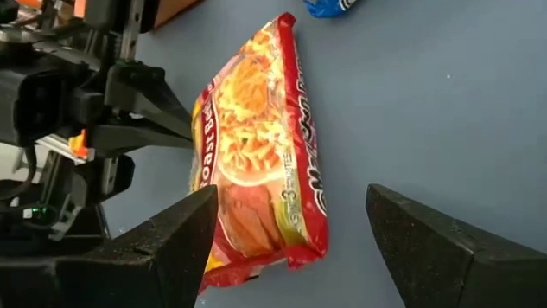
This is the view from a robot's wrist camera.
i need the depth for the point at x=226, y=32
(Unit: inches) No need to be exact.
Around 9 in.
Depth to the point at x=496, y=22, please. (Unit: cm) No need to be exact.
The camera is 10 cm from the point at x=496, y=22.
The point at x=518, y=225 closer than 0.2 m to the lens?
yes
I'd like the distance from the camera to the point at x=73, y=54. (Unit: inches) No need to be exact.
It's 8 in away.
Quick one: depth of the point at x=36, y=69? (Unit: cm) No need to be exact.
Close to 17 cm.
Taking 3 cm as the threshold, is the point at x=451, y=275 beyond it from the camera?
yes
